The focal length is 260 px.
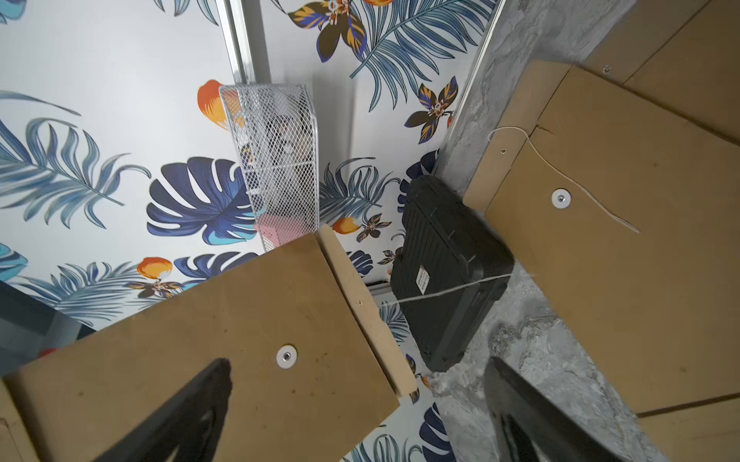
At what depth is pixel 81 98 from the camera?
371mm

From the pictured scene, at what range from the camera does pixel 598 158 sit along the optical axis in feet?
0.98

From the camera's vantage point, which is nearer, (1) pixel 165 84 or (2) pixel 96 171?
(1) pixel 165 84

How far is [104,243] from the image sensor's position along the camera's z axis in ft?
1.76

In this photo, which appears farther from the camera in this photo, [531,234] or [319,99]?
[319,99]

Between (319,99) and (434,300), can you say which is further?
(434,300)

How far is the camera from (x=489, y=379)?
0.301 feet

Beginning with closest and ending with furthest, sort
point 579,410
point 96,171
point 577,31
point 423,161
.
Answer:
point 577,31 → point 579,410 → point 96,171 → point 423,161

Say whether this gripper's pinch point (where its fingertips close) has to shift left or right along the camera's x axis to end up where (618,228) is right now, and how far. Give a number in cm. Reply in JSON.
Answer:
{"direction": "right", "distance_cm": 28.8}

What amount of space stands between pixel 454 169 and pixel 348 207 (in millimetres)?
279

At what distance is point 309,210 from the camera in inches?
18.14

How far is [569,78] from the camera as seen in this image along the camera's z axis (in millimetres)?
316

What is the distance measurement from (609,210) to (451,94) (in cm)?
34.7

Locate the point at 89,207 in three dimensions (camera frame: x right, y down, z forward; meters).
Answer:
(-0.494, -0.032, 0.473)

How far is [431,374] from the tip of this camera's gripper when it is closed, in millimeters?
827

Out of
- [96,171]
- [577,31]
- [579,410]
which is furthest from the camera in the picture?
[96,171]

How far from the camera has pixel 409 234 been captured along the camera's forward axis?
64.1cm

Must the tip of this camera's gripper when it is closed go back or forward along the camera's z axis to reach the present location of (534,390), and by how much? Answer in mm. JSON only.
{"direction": "back", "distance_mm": 21}

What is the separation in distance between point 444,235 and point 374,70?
11.98 inches

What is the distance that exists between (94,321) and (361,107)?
884 mm

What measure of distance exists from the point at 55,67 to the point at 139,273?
17.17 inches

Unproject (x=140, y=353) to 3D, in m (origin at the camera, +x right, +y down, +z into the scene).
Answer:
(-0.192, 0.105, 0.228)

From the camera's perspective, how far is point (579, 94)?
30.9 cm

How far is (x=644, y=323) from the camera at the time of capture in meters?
0.28

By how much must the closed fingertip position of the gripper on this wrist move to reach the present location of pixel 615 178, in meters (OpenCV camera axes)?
(0.282, -0.099, 0.189)

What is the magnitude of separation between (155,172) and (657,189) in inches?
27.30

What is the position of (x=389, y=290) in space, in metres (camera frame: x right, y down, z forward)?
(0.125, 0.247, 1.069)
